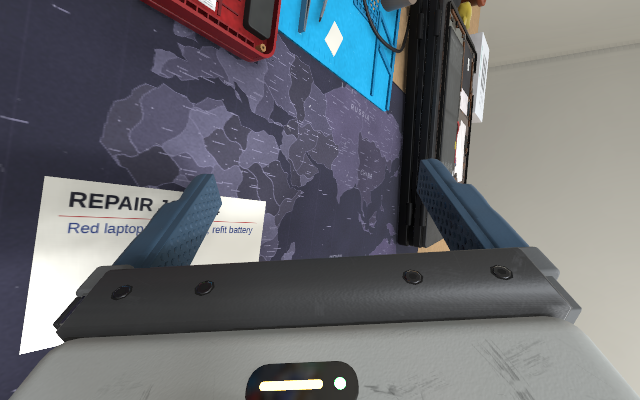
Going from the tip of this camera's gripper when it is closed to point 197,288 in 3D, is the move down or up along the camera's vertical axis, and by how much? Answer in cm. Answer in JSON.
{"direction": "down", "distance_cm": 3.1}

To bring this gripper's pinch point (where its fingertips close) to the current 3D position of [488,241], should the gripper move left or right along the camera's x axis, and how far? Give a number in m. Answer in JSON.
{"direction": "right", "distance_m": 0.058}

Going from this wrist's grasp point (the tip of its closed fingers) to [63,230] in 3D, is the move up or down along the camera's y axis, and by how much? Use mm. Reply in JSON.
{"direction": "down", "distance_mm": 23}

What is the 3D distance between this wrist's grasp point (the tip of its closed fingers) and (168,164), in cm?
8.5

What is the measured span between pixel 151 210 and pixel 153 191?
0.010 meters

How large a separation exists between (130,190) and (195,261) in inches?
2.27

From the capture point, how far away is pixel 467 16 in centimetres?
58.9

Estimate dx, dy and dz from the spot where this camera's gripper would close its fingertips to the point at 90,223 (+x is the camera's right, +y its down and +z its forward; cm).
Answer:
(-10.7, 2.1, -2.4)

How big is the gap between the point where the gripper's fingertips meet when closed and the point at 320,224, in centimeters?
12.7

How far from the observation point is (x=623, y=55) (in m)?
1.423

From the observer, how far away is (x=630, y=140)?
4.534 feet

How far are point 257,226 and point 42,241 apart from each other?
12.0 cm

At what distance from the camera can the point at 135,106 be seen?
5.94 inches

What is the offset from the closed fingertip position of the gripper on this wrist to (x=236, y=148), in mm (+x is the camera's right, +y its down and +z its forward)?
(-56, -26, 38)

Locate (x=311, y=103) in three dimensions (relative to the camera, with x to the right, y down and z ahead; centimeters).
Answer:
(-0.8, -8.5, 26.0)

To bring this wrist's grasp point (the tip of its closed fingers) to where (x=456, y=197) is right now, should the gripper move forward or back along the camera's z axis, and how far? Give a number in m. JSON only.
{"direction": "back", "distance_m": 0.042}

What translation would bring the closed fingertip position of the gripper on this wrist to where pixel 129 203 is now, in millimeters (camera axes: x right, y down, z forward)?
(-97, 12, -11)

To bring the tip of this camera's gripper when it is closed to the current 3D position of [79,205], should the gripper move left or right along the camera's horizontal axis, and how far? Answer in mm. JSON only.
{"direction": "left", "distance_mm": 109}

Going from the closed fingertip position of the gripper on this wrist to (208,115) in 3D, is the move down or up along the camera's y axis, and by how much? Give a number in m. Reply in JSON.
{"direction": "up", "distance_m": 0.043}

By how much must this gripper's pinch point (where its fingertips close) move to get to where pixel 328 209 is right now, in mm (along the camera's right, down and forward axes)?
(10, 19, 131)
